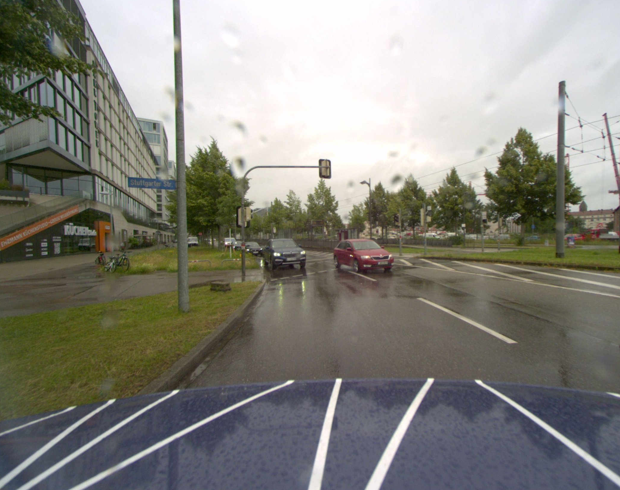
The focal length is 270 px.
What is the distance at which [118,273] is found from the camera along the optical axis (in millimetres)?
14262

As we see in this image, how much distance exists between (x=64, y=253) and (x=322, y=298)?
104ft

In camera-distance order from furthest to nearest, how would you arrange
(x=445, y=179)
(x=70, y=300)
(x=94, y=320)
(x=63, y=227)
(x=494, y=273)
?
(x=445, y=179) → (x=63, y=227) → (x=494, y=273) → (x=70, y=300) → (x=94, y=320)

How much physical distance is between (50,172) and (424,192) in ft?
176

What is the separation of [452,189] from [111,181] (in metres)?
51.2

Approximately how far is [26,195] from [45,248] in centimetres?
671

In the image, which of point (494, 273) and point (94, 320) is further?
point (494, 273)

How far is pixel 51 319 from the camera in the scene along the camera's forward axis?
6705 mm

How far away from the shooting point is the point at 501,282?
7.94m

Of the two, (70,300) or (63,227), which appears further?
(63,227)

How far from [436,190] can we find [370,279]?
125 ft

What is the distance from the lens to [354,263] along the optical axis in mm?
11894

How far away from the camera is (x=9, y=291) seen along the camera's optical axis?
34.1 ft

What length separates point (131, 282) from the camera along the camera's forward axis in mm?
11897

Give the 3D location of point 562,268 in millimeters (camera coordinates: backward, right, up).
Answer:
(-9413, 9750, -899)

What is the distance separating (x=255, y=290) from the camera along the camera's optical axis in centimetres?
899

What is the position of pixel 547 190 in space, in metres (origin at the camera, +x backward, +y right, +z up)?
(-28.62, 27.74, 6.39)

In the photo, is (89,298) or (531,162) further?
(531,162)

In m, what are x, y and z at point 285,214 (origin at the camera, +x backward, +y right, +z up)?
(-41.82, -3.36, 4.61)

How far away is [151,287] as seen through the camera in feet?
35.0

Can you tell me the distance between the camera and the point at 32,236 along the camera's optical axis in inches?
962

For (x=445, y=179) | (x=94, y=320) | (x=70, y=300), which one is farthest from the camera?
(x=445, y=179)

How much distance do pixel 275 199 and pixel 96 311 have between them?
45095mm
